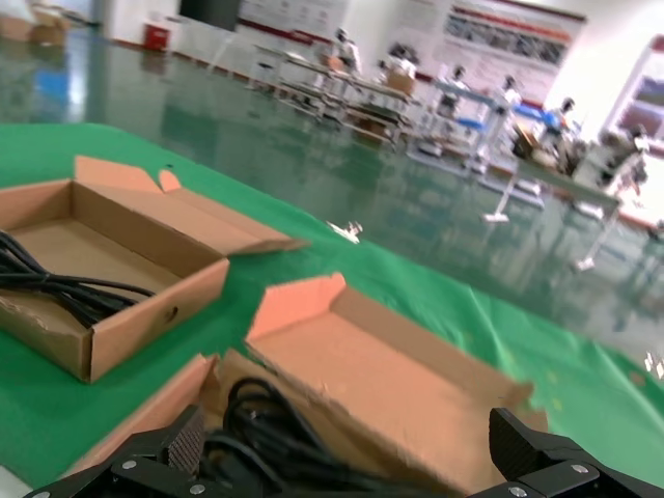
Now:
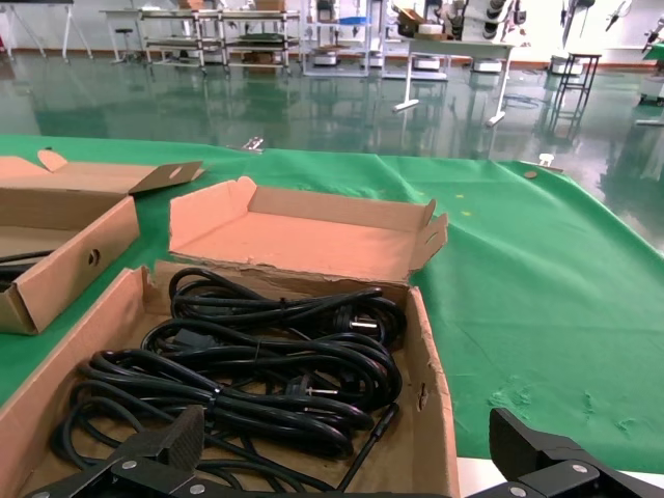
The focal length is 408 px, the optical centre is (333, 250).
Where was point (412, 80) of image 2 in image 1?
[509, 197]
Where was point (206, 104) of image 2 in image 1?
[309, 149]
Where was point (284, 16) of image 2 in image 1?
[407, 98]
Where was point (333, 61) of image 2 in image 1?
[438, 152]
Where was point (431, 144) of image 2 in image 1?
[504, 262]
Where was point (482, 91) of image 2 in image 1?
[574, 230]
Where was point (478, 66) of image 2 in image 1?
[578, 205]
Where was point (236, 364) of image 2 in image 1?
out of view
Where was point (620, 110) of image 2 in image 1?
out of view
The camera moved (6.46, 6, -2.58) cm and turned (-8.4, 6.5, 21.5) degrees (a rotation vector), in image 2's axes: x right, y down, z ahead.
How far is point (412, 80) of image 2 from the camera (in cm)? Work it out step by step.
In image 1: (509, 197)
Lens distortion: small
Without the rotation = (509, 197) rotated by (8.4, -6.5, -21.5) degrees = (421, 86)
Disparity in x = 421 - 412 = 9 px, too small to triangulate
Depth by eye ≈ 415.7 cm
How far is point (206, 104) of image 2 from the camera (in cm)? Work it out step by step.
In image 1: (309, 149)
Lens distortion: small
Without the rotation = (309, 149) rotated by (8.4, -6.5, -21.5) degrees = (211, 108)
Disparity in x = 211 - 206 = 5 px, too small to triangulate
Depth by eye ≈ 346.2 cm
